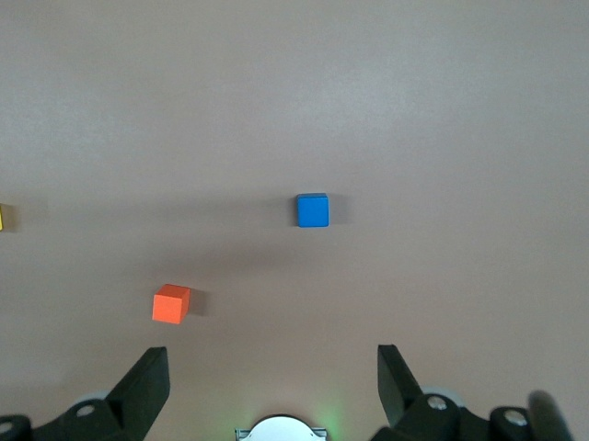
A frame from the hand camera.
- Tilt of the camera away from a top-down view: 12 deg
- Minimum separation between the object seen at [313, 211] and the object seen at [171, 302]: 24.0 centimeters
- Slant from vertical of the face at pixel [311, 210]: 83 deg
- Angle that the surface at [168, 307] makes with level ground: 5 deg
